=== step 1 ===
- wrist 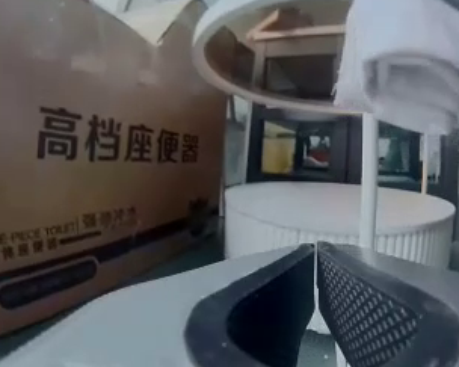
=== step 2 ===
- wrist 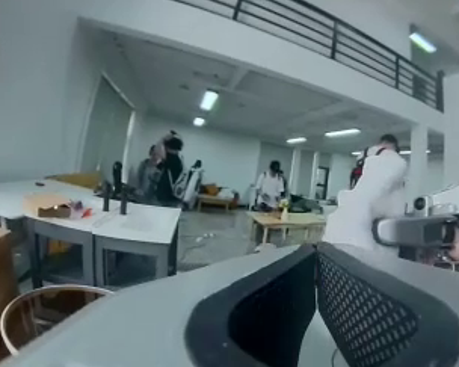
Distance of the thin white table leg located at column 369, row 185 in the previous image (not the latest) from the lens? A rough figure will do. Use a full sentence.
The thin white table leg located at column 369, row 185 in the previous image (not the latest) has a depth from the camera of 6 in.
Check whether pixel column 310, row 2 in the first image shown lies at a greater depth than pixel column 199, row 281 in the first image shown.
Yes.
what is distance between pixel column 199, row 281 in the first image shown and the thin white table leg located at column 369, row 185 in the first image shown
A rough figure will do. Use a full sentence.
The straight-line distance between pixel column 199, row 281 in the first image shown and the thin white table leg located at column 369, row 185 in the first image shown is 6 in.
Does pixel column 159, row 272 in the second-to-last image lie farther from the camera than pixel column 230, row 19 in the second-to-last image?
Yes.
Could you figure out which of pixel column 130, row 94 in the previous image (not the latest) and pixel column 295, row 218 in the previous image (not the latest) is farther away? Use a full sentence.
Comparing pixel column 130, row 94 in the previous image (not the latest) with pixel column 295, row 218 in the previous image (not the latest), the object at greater depth is pixel column 130, row 94 in the previous image (not the latest).
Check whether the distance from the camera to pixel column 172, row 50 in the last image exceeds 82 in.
Yes.
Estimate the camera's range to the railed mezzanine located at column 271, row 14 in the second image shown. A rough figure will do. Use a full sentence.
The camera sees the railed mezzanine located at column 271, row 14 in the second image shown at a depth of 103 in.
